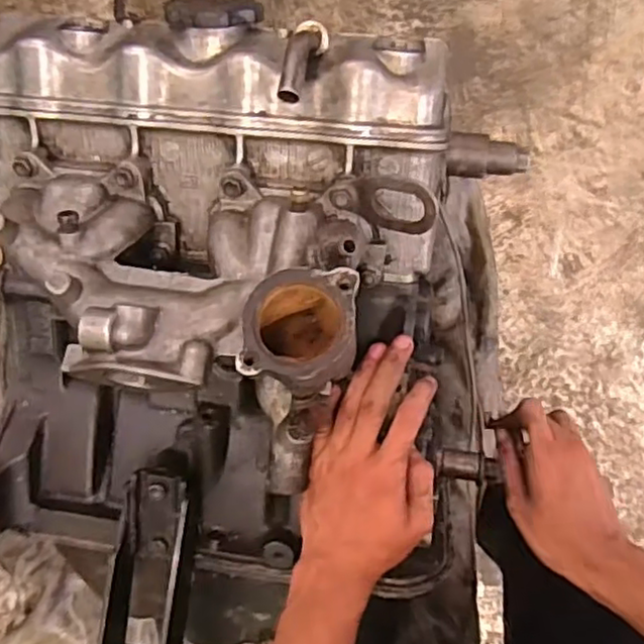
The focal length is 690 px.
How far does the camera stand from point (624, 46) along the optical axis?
1.171 metres

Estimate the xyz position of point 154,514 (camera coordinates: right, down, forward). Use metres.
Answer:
(-0.125, 0.143, 0.514)

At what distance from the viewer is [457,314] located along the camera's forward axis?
70.7 centimetres

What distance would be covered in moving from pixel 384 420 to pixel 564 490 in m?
0.144

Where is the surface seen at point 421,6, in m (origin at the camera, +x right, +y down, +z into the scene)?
(0.178, -0.567, 1.220)

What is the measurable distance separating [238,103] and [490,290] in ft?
1.199

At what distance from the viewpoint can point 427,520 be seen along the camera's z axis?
0.468 m

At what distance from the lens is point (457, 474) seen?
566 mm

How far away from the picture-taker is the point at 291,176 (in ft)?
1.484

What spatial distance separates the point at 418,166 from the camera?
43.9 centimetres

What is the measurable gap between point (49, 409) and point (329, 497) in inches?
9.28

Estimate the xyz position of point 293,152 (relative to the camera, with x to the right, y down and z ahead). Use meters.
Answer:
(-0.019, -0.111, 0.447)

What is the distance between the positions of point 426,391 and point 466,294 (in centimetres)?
27.1

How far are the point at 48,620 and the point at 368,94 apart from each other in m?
0.577

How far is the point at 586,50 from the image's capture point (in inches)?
46.18

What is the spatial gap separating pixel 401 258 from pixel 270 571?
0.254m

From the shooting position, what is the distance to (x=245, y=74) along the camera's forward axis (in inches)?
17.27

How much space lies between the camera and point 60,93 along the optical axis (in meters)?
0.453
